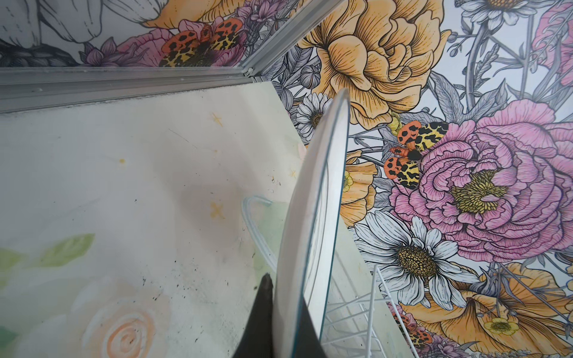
| depth to point [136, 50] | 259 millimetres |
| farthest of point [273, 94] and point [103, 209] | point [273, 94] |
| point [358, 337] distance to camera | 427 millimetres |
| estimated depth of point [426, 69] | 400 millimetres |
